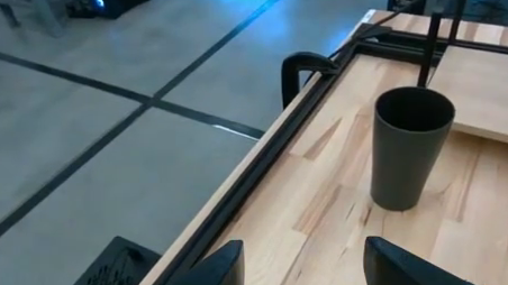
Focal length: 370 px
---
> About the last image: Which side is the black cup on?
right
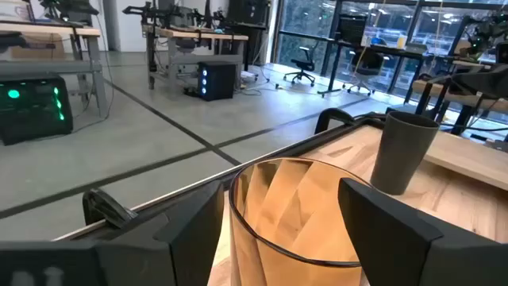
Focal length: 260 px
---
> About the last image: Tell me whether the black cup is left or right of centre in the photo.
right
